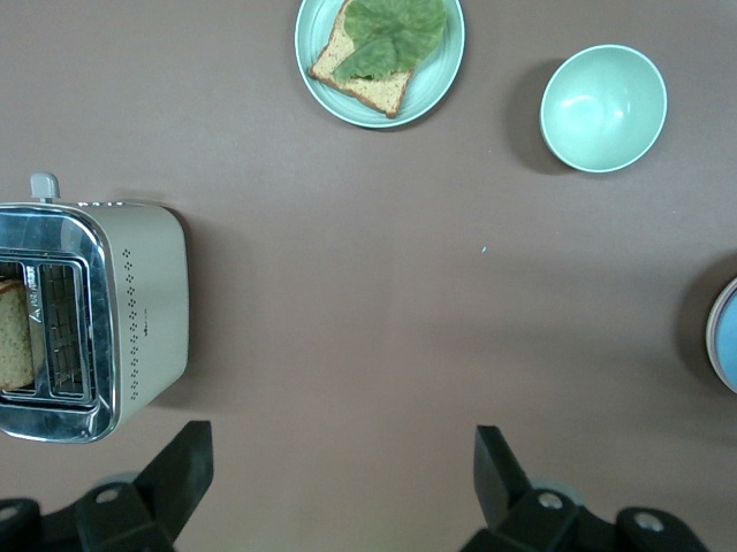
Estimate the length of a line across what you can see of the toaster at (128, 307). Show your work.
True size ≈ 17.6 cm
Opposite edges: (28, 307), (188, 307)
Size in the image = 188 − 28 = 160 px
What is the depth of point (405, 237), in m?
0.579
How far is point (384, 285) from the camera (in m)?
0.593
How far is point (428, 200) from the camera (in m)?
0.569
